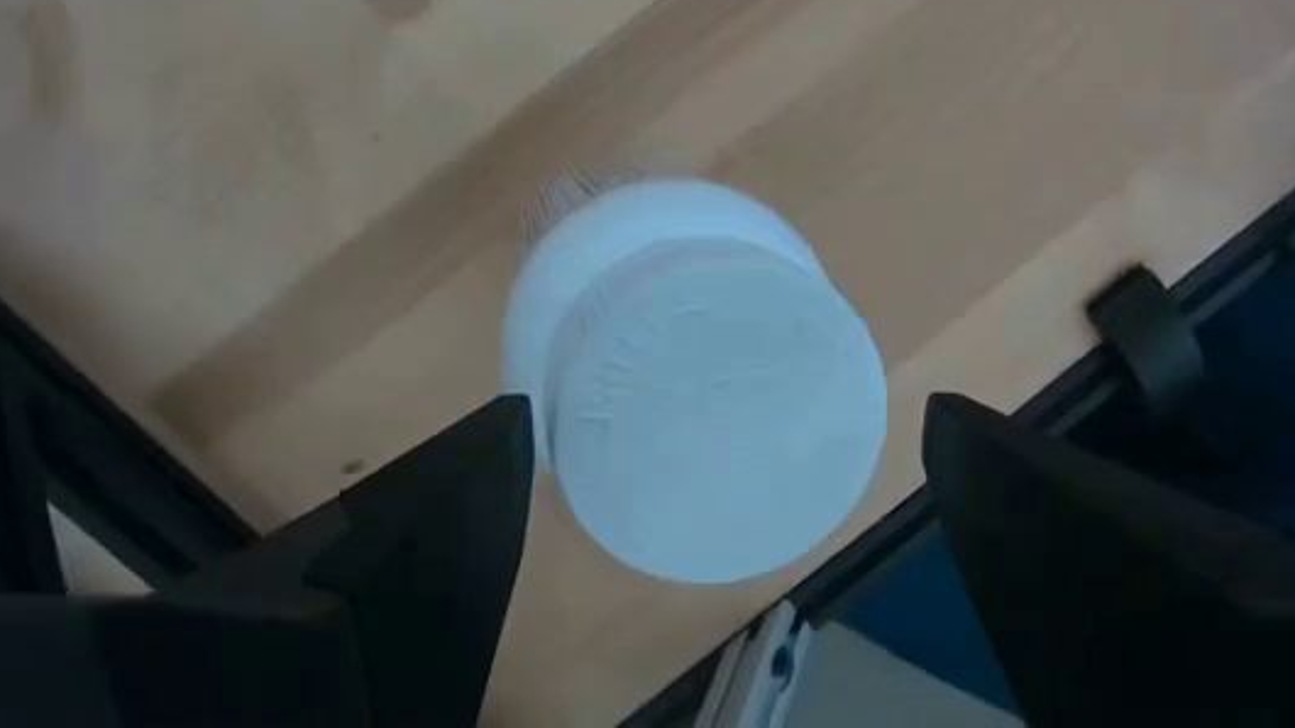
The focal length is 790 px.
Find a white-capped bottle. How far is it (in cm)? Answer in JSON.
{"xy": [702, 411], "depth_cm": 10.9}
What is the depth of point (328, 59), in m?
0.205
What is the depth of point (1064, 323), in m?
0.271
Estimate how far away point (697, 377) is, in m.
0.109
